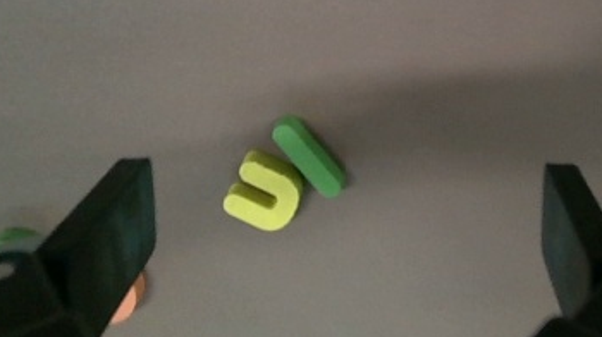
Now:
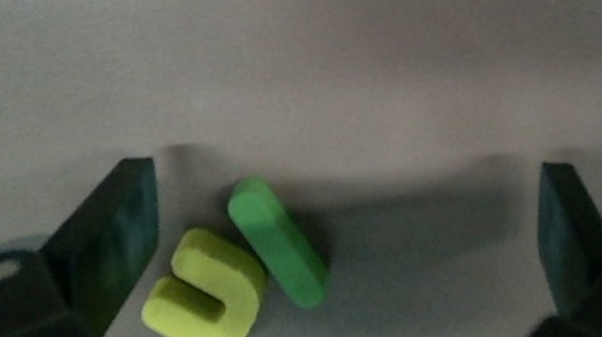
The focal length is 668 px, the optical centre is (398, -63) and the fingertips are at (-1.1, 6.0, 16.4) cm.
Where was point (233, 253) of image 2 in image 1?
[278, 165]
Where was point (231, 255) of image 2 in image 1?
[277, 166]
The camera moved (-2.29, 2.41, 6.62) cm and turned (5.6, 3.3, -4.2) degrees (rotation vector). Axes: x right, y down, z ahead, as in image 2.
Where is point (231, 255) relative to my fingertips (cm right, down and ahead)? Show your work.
Same point in image 1: (277, 166)
Lens distortion: small, but the parallax is too slight for a reliable depth
Depth by eye ≈ 15.2 cm
Right of the camera = (x − centre x) × depth / focal length = (231 − 398) × 15.2 / 668 = -3.8 cm
Down from the camera = (y − centre y) × depth / focal length = (255 − (-63)) × 15.2 / 668 = 7.2 cm
From the fingertips = (right, down, depth) − fingertips = (-3.8, 7.2, 15.2) − (-1.1, 6.0, 16.4) = (-2.7, 1.2, -1.2) cm
Between the fingers? maybe
